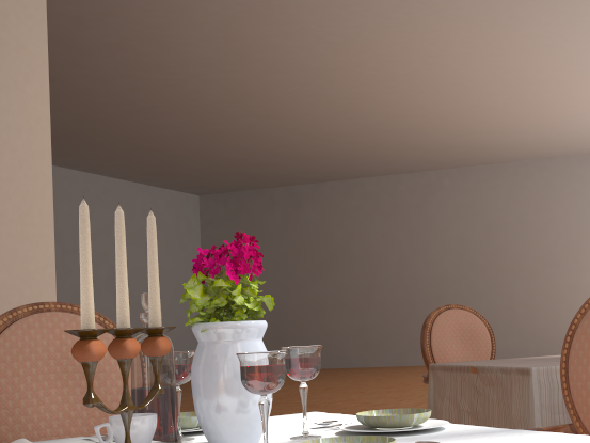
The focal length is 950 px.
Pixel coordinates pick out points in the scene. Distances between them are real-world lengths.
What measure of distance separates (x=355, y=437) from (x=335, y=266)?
62.6 feet

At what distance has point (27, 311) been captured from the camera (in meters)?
2.14

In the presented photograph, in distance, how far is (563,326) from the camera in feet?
58.9

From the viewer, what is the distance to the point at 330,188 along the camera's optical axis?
2043 centimetres

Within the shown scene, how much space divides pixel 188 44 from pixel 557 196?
9.97m

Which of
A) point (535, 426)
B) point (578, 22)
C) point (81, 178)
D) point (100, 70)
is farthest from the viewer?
point (81, 178)

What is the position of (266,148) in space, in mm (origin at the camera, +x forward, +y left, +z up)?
(16602, 483, 1244)

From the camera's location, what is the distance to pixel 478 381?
3.44m

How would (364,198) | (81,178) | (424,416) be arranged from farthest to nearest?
(364,198) > (81,178) > (424,416)

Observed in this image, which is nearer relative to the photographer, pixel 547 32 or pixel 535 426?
pixel 535 426

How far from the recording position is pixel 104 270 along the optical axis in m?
18.5

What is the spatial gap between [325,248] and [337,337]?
1937mm

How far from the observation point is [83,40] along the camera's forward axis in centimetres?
1039

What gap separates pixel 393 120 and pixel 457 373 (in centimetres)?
1126

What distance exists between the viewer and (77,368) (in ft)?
6.94

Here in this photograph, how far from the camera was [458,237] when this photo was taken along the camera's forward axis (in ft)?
62.5

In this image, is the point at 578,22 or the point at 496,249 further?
the point at 496,249

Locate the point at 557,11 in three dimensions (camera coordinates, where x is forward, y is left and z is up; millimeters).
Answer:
(9719, -2707, 2171)

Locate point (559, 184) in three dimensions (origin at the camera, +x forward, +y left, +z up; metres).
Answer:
(18.23, -5.18, 0.74)

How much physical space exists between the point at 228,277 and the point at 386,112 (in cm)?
1296

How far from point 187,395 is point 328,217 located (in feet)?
25.2

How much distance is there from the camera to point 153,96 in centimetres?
1283

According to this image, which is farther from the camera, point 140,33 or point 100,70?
point 100,70
